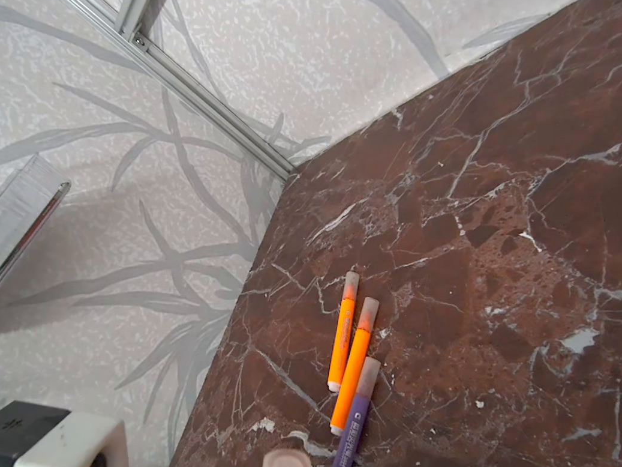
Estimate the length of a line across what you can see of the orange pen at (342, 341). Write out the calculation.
Physical span ≈ 13.3 cm
Edge pixels: (334, 391), (354, 272)
Apparent span = √((354 - 334)² + (391 - 272)²) = 121 px
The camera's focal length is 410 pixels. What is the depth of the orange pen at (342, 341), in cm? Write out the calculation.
Distance = focal length · physical span / apparent span = 410 · 13.3 / 121 = 45.1 cm
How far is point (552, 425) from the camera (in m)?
0.257
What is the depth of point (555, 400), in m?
0.262
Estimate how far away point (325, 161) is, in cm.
74.4
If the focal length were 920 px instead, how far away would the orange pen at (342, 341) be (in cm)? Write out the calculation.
Distance = focal length · physical span / apparent span = 920 · 13.3 / 121 = 101.1 cm
